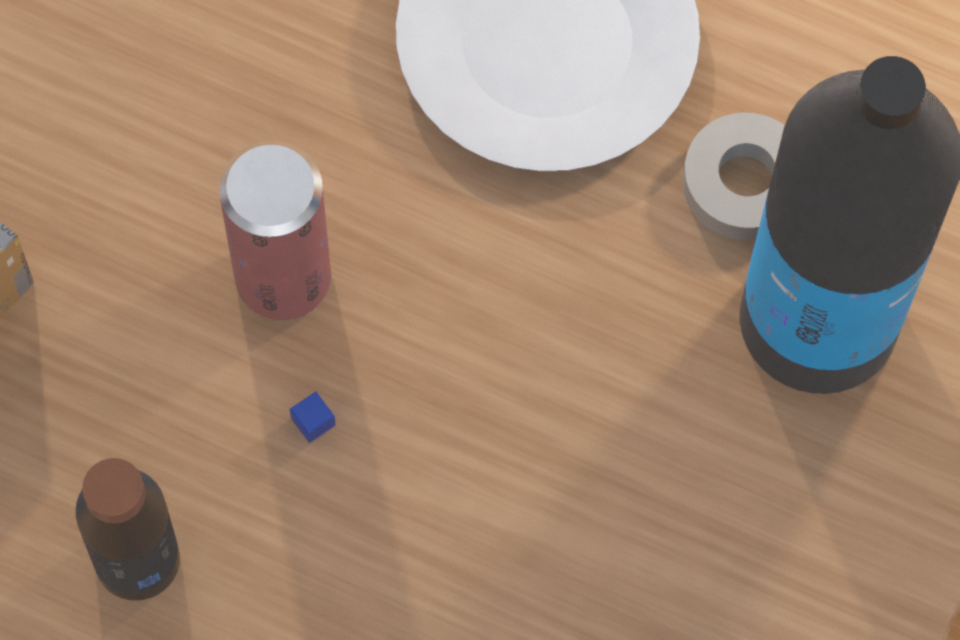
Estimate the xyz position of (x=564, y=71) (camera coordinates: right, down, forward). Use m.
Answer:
(0.048, -0.140, 1.799)

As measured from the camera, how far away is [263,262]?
166.4cm

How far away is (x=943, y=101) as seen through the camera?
179.9cm

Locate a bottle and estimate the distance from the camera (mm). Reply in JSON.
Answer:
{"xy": [127, 530], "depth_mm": 1597}

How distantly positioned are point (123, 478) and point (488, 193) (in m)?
0.306

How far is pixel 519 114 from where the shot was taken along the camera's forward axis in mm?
1789

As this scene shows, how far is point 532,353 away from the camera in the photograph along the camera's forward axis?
174.5 cm

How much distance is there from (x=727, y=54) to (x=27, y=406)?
440 mm

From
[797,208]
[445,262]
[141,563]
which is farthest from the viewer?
[445,262]

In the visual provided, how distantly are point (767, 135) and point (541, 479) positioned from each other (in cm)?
23.2

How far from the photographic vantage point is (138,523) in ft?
5.241

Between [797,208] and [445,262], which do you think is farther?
[445,262]

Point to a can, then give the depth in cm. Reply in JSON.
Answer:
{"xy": [276, 229], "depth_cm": 162.7}

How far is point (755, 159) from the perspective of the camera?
5.859 ft

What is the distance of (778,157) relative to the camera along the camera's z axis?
5.075 feet

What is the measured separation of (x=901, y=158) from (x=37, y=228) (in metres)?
0.523

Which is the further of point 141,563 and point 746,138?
point 746,138

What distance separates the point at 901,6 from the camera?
1819mm

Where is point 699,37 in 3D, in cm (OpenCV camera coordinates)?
(12.3, -15.9, 179.4)
